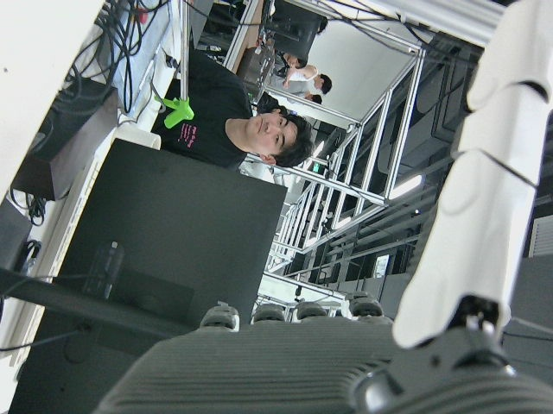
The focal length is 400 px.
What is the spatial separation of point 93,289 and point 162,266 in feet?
0.367

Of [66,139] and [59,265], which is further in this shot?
[59,265]

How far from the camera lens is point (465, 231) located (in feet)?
0.285

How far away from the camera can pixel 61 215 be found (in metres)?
0.805

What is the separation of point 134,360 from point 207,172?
318 mm

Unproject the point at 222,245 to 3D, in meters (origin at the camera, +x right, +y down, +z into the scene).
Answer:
(-0.090, 0.058, 0.653)

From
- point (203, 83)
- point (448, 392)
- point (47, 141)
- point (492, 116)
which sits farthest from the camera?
point (203, 83)

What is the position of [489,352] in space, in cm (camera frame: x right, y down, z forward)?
(4.0, 2.7, 7.5)

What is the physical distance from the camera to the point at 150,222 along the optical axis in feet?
2.153

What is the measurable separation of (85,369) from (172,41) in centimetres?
87.1

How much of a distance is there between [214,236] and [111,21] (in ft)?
1.286

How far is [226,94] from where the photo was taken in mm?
1495

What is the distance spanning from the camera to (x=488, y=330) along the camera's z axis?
3.13 inches

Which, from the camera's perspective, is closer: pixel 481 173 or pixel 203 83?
pixel 481 173

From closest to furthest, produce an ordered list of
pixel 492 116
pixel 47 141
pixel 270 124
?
pixel 492 116 → pixel 47 141 → pixel 270 124

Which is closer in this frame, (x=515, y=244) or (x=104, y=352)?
(x=515, y=244)

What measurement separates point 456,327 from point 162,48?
3.680 feet

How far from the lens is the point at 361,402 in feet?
0.276

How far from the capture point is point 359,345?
106 millimetres

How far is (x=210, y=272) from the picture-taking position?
64.3 centimetres

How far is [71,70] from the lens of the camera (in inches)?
23.86

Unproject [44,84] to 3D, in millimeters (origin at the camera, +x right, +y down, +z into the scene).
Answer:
(-275, -148, 470)

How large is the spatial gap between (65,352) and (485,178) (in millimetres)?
685
